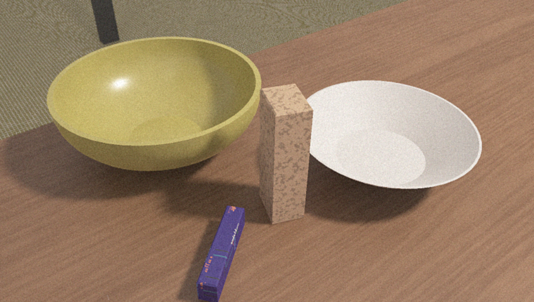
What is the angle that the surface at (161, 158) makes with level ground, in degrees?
78
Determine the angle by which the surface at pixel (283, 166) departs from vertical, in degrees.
0
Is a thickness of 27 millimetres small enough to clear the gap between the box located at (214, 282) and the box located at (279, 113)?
no
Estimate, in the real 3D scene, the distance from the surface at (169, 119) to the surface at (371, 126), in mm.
150
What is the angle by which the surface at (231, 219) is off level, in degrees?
0
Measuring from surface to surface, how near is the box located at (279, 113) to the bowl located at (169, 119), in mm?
21
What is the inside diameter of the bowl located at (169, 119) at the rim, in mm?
130
